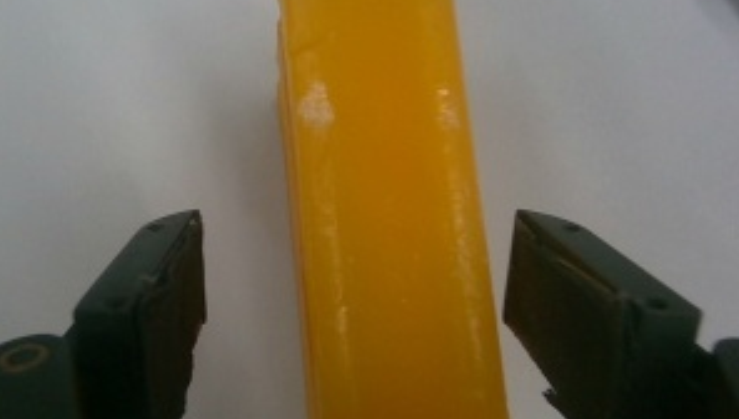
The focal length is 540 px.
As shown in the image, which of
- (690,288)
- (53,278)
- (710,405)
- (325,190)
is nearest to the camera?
(710,405)

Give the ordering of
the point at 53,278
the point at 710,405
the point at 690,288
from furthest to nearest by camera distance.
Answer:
the point at 690,288 → the point at 53,278 → the point at 710,405

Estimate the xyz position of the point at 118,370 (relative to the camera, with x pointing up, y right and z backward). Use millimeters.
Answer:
(-20, -32, -65)

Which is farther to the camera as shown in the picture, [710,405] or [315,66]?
[315,66]

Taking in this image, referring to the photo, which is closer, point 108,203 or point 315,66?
point 315,66

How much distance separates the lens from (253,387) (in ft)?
0.46

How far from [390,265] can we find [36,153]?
0.11 meters

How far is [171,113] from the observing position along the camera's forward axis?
148 mm

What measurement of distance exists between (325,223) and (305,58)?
0.091 feet

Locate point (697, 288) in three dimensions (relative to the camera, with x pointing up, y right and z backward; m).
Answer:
(-0.022, 0.090, -0.160)

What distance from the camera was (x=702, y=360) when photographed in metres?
0.07

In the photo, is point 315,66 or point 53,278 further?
point 53,278

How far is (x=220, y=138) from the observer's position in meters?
0.15

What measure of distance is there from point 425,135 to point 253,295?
76 millimetres

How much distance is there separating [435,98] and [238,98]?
0.253 feet

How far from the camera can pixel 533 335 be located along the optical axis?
93 mm

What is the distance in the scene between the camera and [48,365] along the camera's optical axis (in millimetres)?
60

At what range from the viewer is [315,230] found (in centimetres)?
8.8

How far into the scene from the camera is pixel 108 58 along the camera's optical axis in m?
0.15

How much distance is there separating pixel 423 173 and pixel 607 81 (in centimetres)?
10.1

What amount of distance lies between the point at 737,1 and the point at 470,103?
0.289 ft

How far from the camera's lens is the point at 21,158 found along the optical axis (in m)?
0.14

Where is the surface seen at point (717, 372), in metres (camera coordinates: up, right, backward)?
(-0.019, 0.040, -0.068)
